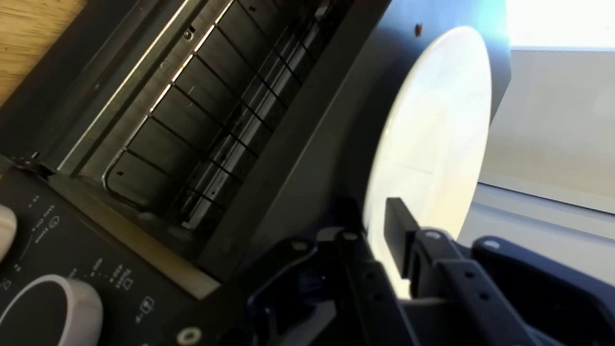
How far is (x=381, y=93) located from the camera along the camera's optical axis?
0.573ft

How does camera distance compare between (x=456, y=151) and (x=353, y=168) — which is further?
(x=456, y=151)

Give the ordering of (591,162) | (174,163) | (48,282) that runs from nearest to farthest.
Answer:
(48,282) < (174,163) < (591,162)

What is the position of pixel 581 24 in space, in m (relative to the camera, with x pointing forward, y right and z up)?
(1.066, 0.819, 0.457)

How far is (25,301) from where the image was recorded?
133 millimetres

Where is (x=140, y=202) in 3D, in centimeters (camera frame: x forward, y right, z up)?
(27.0, -13.0, -2.1)

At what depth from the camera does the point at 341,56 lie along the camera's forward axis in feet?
0.52

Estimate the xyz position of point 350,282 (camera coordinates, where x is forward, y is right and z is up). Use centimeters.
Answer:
(9.4, 1.1, -2.8)

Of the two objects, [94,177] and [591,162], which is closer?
[94,177]

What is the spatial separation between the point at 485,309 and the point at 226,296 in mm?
65

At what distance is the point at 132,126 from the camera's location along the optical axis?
0.24 meters

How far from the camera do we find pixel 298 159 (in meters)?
0.14

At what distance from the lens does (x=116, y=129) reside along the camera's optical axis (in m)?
0.23

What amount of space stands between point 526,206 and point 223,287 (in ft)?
3.71

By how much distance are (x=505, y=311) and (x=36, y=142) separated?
251 millimetres

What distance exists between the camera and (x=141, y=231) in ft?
0.53

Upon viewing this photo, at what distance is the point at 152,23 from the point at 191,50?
3.4cm

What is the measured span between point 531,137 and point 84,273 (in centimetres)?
114.7

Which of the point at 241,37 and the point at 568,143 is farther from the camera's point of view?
the point at 568,143

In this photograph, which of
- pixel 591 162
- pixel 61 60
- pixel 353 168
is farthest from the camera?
pixel 591 162

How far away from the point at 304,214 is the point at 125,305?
0.261 feet

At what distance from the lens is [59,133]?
22.0cm

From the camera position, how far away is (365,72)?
0.16 meters
